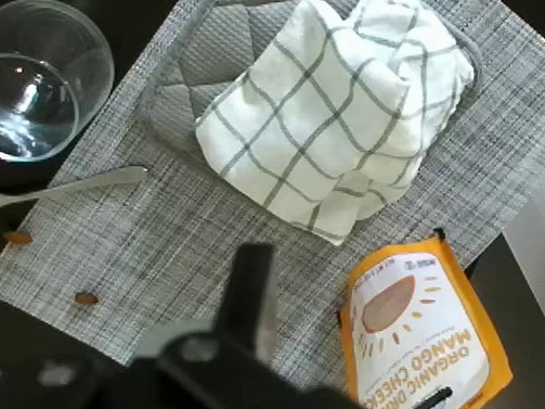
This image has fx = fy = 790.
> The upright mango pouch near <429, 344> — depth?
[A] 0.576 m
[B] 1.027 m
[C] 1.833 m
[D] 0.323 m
A
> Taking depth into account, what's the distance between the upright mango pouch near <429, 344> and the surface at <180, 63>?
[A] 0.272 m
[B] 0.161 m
A
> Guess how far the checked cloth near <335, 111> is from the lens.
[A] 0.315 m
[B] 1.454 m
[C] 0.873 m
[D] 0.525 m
D
